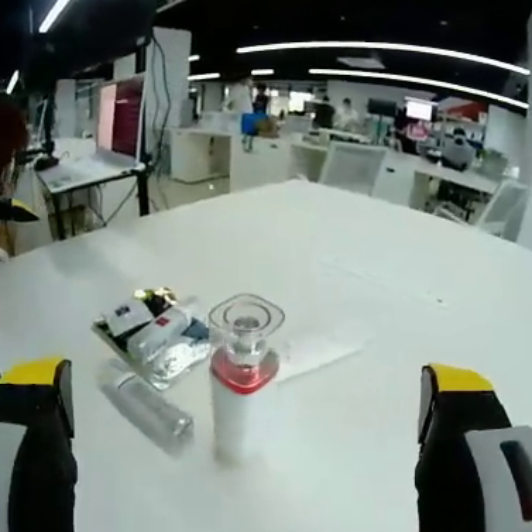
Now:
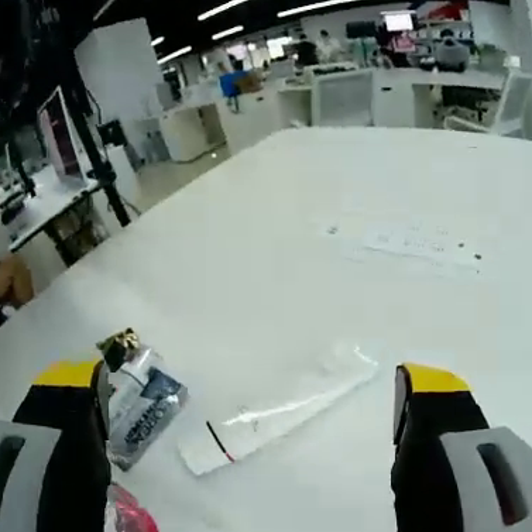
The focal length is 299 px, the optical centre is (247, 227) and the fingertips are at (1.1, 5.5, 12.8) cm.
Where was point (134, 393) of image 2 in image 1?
[179, 329]
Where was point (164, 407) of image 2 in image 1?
[201, 346]
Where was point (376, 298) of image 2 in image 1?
[364, 309]
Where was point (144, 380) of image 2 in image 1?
[188, 322]
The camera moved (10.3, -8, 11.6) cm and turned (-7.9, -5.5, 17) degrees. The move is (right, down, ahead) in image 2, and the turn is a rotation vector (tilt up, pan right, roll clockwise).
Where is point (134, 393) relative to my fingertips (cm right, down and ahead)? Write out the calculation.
In image 1: (179, 329)
Lens distortion: too large to triangulate
Depth by eye ≈ 26.2 cm
Right of the camera ≈ -11.8 cm
Down from the camera ≈ 17.3 cm
From the fingertips = (right, down, depth) − fingertips = (-11.8, 17.3, 26.2) − (1.1, 5.5, 12.8) = (-12.9, 11.8, 13.4) cm
If I closed now, would that point be between the fingertips? no
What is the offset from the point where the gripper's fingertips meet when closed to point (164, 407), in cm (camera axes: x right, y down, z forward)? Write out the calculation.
In image 1: (201, 346)
Lens distortion: too large to triangulate
Depth by eye ≈ 25.6 cm
Right of the camera ≈ -8.4 cm
Down from the camera ≈ 18.3 cm
From the fingertips = (right, down, depth) − fingertips = (-8.4, 18.3, 25.6) − (1.1, 5.5, 12.8) = (-9.5, 12.8, 12.8) cm
If I closed now, would that point be between the fingertips? no
